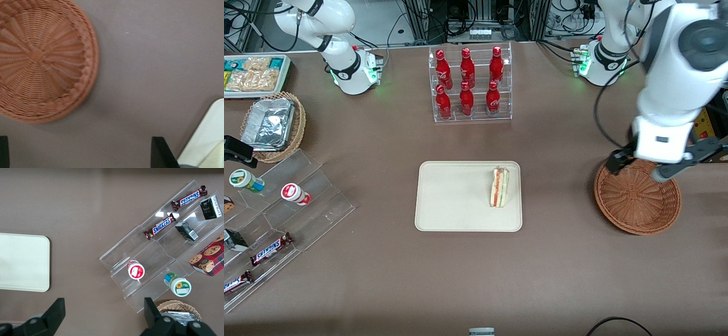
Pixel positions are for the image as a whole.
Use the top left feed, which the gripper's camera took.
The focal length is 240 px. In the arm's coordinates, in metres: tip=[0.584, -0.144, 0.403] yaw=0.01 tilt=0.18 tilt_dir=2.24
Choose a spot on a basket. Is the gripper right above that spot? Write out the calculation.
Basket: pixel (34, 54)
Spot straight below the gripper: (113, 80)
Gap right in the image ≈ -0.181 m
Gap up in the image ≈ 0.062 m
Image right, in the arm's axes = (cos(yaw), sin(yaw)) = (cos(0.01), sin(0.01)) = (1.000, 0.010)
Image up, in the arm's axes = (-sin(yaw), cos(yaw)) = (-0.010, 1.000)
Move = gap right · image right + gap up · image up = -0.181 · (1.000, 0.010) + 0.062 · (-0.010, 1.000) = (-0.182, 0.060) m
Target = tip + move = (0.584, -0.144) + (-0.182, 0.060) = (0.402, -0.084) m
Distance to move = √((-0.182)² + 0.060²) = 0.192 m
Lined up (within 0.02 m)? 0.192 ≥ 0.02, so no
